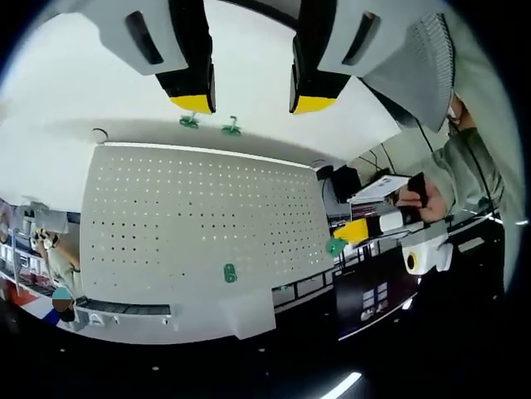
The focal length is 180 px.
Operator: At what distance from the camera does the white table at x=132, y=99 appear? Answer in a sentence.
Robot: The distance between the camera and the white table at x=132, y=99 comes out to 23.2 cm.
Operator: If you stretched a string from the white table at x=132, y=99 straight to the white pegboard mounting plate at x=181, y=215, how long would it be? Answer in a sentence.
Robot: The distance of the white table at x=132, y=99 from the white pegboard mounting plate at x=181, y=215 is about 26.4 cm.
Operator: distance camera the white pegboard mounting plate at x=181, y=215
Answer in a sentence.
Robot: The camera depth at the white pegboard mounting plate at x=181, y=215 is 35.9 cm.
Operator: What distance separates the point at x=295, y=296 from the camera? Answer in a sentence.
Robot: The camera sees the point at x=295, y=296 at a depth of 368.4 cm.
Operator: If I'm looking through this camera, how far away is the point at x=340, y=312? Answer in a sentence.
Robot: Relative to the camera, the point at x=340, y=312 sits at a depth of 55.3 cm.
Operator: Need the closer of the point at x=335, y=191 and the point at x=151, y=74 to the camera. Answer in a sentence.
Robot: Of the point at x=335, y=191 and the point at x=151, y=74, the camera is closer to the point at x=151, y=74.
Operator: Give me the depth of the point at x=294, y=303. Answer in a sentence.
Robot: The distance from the camera to the point at x=294, y=303 is 359.5 cm.
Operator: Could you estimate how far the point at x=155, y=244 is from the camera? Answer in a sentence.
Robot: The distance between the lens and the point at x=155, y=244 is 31.0 cm.
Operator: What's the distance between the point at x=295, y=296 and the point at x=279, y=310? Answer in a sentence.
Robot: Measured point to point, the point at x=295, y=296 and the point at x=279, y=310 are 56.6 cm apart.
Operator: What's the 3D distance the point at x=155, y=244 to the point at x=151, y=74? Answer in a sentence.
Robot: Taking depth into account, the point at x=155, y=244 and the point at x=151, y=74 are 31.7 cm apart.
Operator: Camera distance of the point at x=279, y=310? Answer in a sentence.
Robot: From where the picture was taken, the point at x=279, y=310 is about 336.0 cm away.
